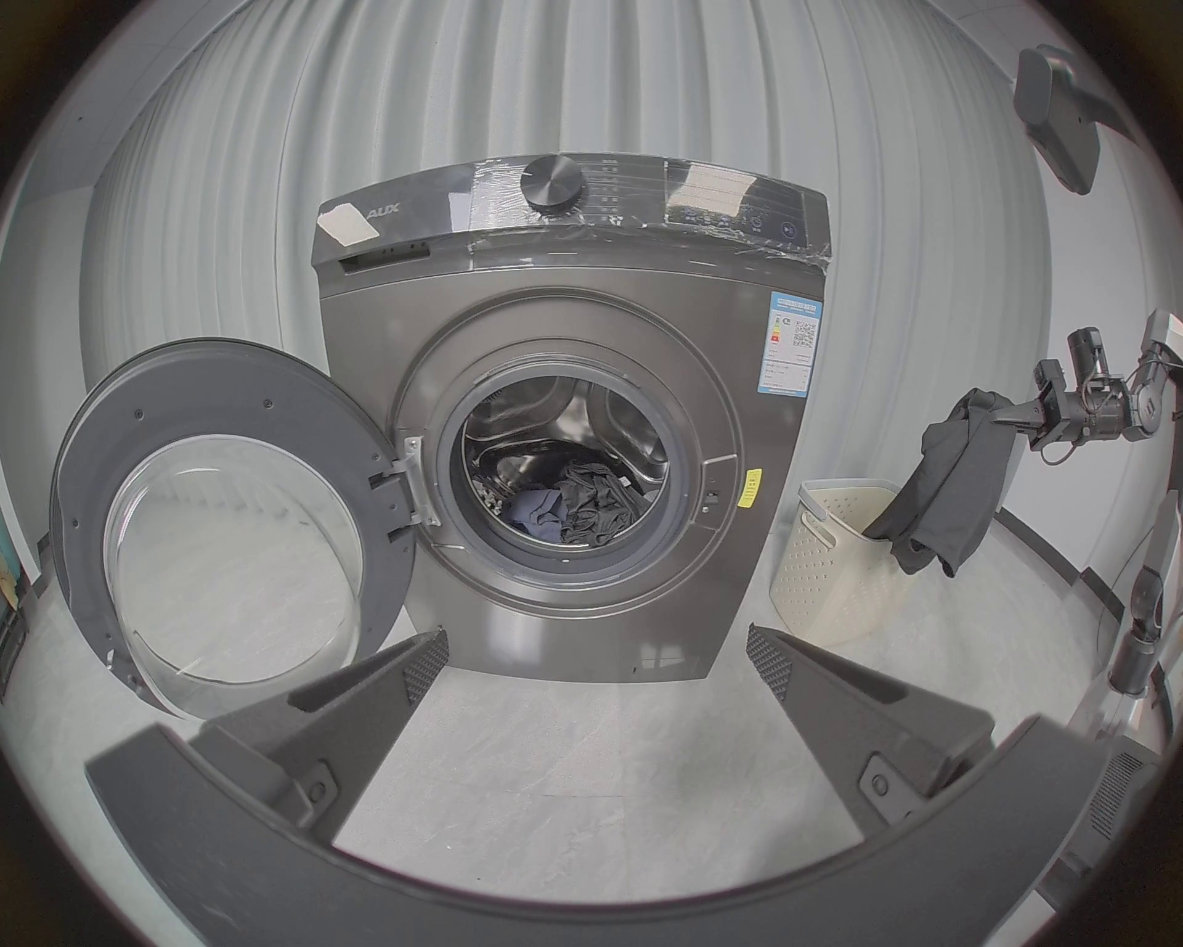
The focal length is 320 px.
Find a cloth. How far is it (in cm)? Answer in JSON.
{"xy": [536, 511], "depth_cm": 57.5}
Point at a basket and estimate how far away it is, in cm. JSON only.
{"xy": [840, 580], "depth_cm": 53.5}
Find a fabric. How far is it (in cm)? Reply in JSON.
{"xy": [601, 508], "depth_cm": 59.7}
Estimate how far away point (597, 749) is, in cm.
46.9
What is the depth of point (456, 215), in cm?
24.6
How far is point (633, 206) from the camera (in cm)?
24.4
